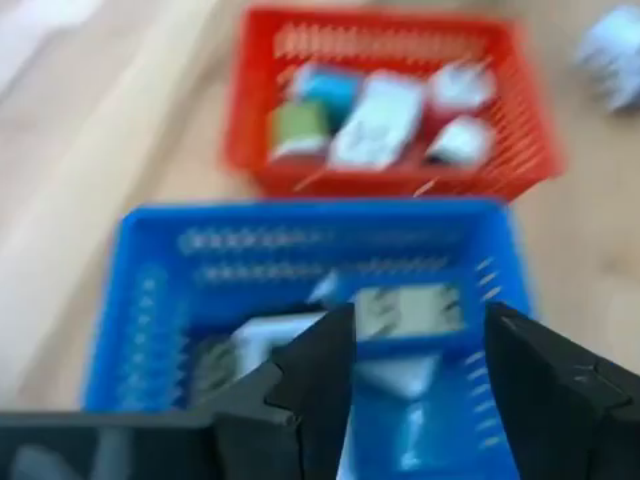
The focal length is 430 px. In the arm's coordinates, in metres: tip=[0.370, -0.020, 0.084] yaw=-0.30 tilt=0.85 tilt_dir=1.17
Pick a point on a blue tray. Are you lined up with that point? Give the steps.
Blue tray: at (152, 288)
Where the gripper would land if it went straight down: (384, 383)
Gap right in the image ≈ -0.094 m
Gap up in the image ≈ 0.029 m
Image right, in the arm's axes = (cos(yaw), sin(yaw)) = (cos(-0.30), sin(-0.30)) = (0.955, -0.296)
Image up, in the arm's axes = (-sin(yaw), cos(yaw)) = (0.296, 0.955)
Move = gap right * image right + gap up * image up = -0.094 * (0.955, -0.296) + 0.029 * (0.296, 0.955) = (-0.081, 0.056) m
New position = tip + move = (0.370, -0.020) + (-0.081, 0.056) = (0.289, 0.036) m
Distance to move = sqrt((-0.081)^2 + 0.056^2) = 0.098 m
Lined up (within 0.02 m)? 0.098 >= 0.02, so no
